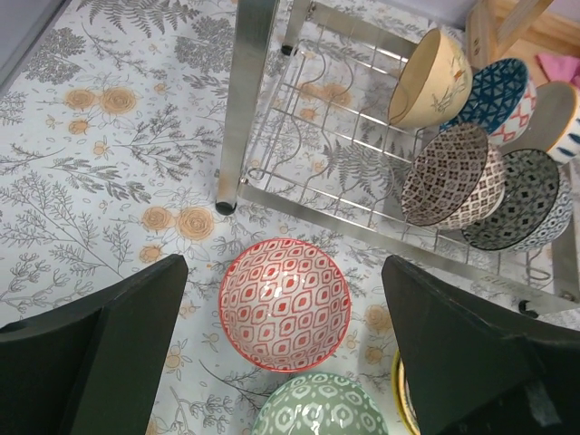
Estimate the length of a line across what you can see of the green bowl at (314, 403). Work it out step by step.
Real size: about 9.3 cm
Edges: (265, 404), (375, 404)
Size in the image = 375 - 265 = 110 px
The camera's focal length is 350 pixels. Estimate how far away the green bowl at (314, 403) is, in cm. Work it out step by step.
Depth = focal length * real size / size in the image = 350 * 9.3 / 110 = 29.6 cm
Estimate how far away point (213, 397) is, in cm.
32.0
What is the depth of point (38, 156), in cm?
37.0
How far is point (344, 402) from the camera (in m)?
0.30
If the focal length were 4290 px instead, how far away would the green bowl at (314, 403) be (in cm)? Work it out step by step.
Depth = focal length * real size / size in the image = 4290 * 9.3 / 110 = 362.7 cm
